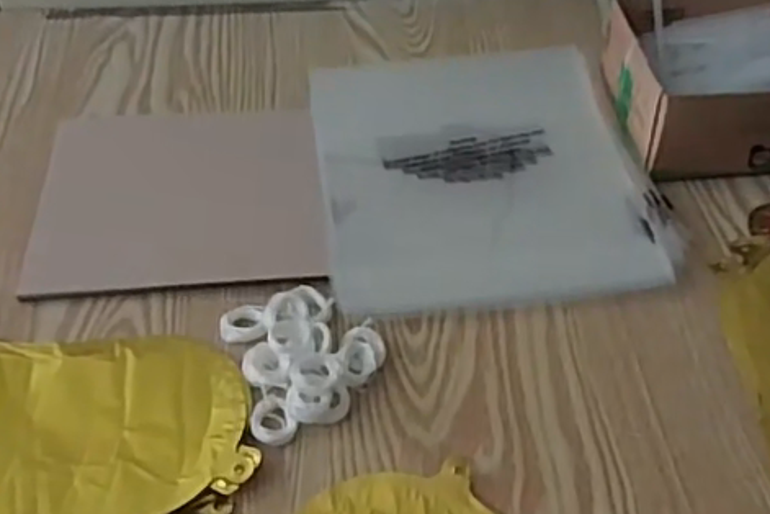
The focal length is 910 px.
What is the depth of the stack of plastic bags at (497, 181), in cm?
60.9
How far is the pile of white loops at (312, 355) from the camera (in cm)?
50.3
